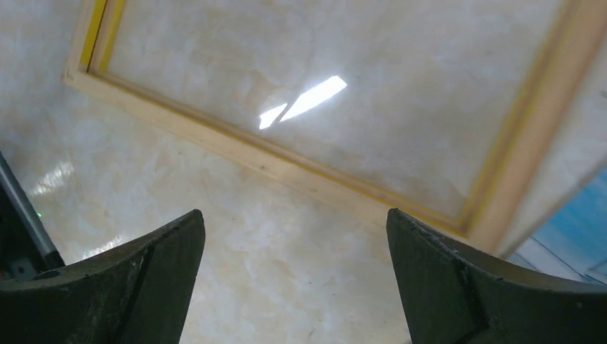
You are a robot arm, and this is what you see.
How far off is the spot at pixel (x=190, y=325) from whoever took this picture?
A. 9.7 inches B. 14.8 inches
A
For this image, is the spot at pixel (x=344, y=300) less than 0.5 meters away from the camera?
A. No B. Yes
B
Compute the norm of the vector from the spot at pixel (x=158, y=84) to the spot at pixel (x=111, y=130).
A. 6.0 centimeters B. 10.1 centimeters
A
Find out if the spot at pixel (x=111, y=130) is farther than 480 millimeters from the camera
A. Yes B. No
B
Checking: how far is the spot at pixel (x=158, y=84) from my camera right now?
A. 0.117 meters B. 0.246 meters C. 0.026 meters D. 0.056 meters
B
